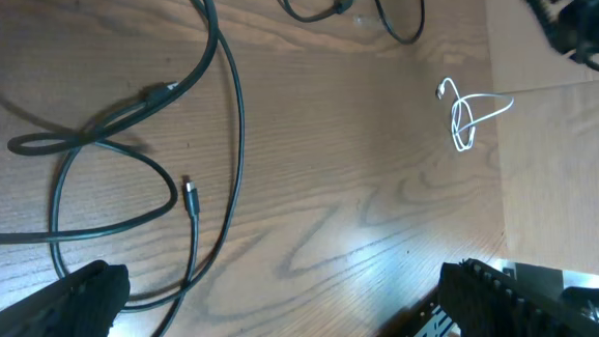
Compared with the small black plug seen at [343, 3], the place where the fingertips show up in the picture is lower.
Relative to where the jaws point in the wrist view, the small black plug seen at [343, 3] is 5.4 cm up.
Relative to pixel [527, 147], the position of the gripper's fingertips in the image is lower.
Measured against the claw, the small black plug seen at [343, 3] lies right.
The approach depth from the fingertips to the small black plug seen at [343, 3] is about 37.5 cm.
